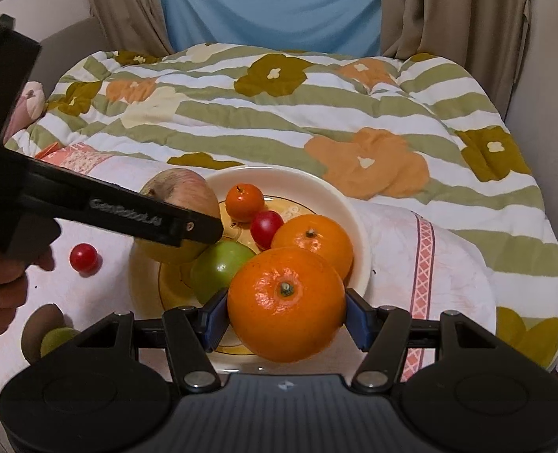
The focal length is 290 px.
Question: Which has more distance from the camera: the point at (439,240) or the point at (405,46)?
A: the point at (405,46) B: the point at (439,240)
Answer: A: the point at (405,46)

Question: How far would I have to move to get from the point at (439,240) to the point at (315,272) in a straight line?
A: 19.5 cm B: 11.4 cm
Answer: A: 19.5 cm

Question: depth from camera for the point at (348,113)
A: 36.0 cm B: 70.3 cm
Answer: B: 70.3 cm

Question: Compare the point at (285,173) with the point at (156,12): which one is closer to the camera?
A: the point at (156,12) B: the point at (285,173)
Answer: B: the point at (285,173)

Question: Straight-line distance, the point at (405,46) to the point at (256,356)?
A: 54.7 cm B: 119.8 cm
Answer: B: 119.8 cm

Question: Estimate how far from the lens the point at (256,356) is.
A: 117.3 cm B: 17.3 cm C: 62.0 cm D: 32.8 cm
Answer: B: 17.3 cm

